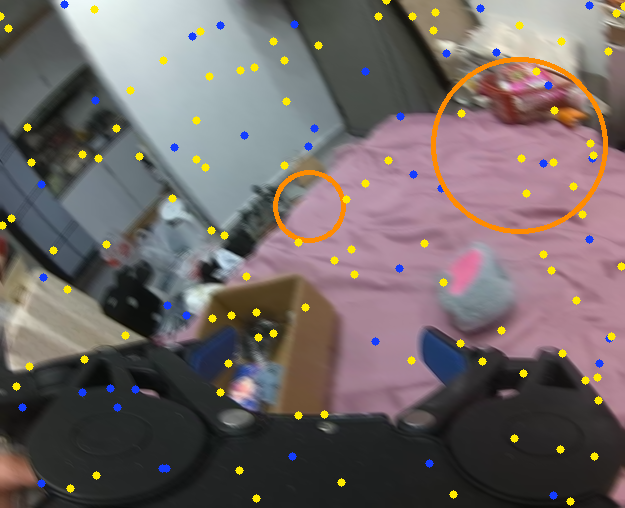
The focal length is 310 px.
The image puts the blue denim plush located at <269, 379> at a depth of 35.6 cm.
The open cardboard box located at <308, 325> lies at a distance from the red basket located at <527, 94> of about 59.0 cm.
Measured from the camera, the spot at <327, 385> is 34.7 cm away.
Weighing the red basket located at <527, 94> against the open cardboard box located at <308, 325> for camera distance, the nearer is the open cardboard box.
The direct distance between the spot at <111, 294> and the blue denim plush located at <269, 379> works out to 137.6 cm.
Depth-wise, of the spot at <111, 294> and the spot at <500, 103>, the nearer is the spot at <500, 103>.
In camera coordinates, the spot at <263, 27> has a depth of 120.4 cm.
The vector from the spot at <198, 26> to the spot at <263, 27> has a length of 33.5 cm.
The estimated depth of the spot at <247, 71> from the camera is 126.7 cm.
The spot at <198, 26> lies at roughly 103.2 cm from the camera.
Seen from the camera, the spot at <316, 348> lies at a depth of 33.3 cm.
